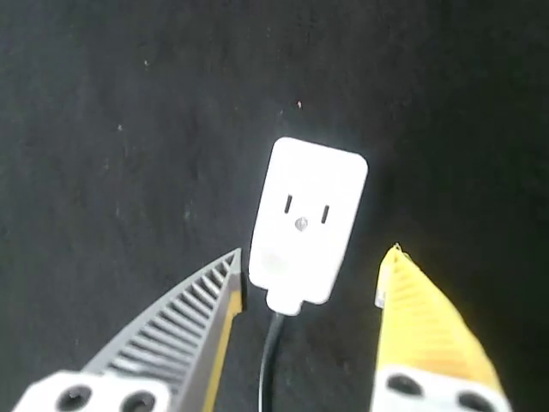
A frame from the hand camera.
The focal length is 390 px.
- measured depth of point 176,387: 7.6 centimetres
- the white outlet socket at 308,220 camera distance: 12.5 centimetres
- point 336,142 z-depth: 14.3 centimetres
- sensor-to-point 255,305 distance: 15.0 centimetres
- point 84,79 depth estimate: 15.9 centimetres
